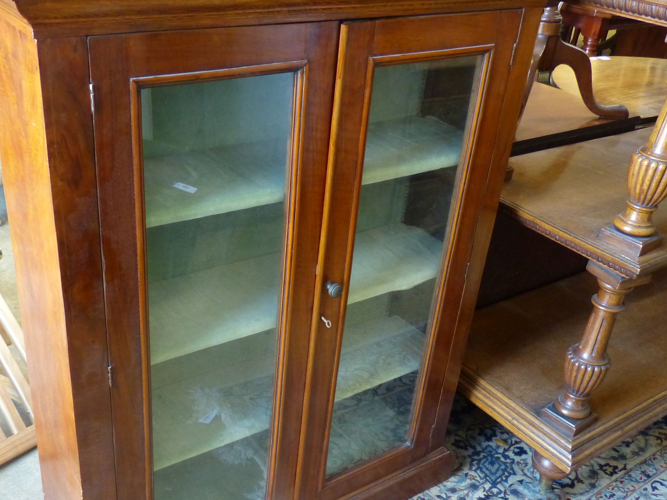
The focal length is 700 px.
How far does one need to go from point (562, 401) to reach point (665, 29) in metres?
2.60

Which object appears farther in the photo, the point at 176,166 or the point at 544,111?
the point at 544,111

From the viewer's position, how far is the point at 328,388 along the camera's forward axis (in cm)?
139

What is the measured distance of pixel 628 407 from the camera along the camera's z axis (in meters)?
1.74

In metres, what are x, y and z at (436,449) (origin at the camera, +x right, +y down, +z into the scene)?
(0.26, 0.51, 1.77)

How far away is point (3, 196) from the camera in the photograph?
10.5ft

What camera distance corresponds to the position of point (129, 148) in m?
0.93

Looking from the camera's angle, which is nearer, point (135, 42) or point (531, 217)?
point (135, 42)

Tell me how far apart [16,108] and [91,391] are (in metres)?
0.43

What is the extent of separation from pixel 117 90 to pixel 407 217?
0.70m

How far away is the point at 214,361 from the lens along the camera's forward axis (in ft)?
4.15

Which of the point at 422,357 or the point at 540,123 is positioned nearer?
the point at 422,357

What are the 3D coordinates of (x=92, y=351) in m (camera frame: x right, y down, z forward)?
(-0.36, 0.15, 1.02)

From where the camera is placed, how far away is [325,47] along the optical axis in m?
1.05

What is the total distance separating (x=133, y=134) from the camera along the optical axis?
36.4 inches

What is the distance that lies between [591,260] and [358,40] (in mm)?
721

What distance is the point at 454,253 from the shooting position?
1.46 meters

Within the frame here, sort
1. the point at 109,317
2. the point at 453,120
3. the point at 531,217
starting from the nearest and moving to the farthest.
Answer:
the point at 109,317
the point at 453,120
the point at 531,217

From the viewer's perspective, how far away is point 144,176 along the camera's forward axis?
3.19ft

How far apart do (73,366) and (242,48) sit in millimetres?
525

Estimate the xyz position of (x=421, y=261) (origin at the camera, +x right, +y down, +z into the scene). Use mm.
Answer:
(180, 24, 1466)

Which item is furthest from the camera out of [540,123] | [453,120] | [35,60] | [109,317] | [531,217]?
[540,123]

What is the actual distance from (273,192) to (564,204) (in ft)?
2.50
